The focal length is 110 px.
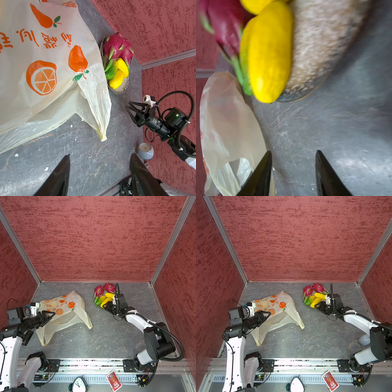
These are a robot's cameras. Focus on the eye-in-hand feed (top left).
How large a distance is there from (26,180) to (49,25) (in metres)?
0.302

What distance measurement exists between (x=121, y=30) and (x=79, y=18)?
1.523ft

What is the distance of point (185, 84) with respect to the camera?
754mm

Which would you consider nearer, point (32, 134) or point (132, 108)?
point (32, 134)

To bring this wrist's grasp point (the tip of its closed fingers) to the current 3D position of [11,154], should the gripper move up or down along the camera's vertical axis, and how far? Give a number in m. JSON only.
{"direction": "down", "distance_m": 0.058}

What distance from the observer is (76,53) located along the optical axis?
235 millimetres

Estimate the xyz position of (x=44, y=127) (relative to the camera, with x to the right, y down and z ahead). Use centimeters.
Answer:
(-11.4, 5.9, 23.9)

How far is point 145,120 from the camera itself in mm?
432

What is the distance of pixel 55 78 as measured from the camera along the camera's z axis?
190 mm

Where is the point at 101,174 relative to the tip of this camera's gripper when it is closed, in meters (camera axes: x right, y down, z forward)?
(0.013, 0.228, 0.328)

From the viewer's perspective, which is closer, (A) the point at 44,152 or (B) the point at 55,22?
(B) the point at 55,22

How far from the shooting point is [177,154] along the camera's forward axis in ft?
1.262

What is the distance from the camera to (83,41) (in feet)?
0.870

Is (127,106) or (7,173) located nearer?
(7,173)

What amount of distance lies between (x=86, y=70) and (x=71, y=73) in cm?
4.7

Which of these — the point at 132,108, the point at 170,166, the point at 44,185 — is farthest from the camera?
the point at 170,166

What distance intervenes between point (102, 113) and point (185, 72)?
0.794 meters

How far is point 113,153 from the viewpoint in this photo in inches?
19.44

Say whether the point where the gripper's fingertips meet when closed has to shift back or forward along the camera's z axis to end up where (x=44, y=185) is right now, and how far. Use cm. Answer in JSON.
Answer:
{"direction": "back", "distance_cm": 3.1}

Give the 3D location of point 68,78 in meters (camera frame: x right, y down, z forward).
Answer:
(-0.058, -0.036, 0.219)

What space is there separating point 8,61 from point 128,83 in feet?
1.880

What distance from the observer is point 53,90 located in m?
0.188

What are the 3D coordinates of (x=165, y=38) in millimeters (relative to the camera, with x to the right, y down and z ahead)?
(418, -346, 673)

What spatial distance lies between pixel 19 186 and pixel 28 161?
44mm

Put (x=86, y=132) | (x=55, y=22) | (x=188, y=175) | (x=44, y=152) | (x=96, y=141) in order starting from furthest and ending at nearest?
1. (x=188, y=175)
2. (x=96, y=141)
3. (x=86, y=132)
4. (x=44, y=152)
5. (x=55, y=22)

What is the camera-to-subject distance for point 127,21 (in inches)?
22.89

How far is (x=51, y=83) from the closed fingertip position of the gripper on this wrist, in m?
0.139
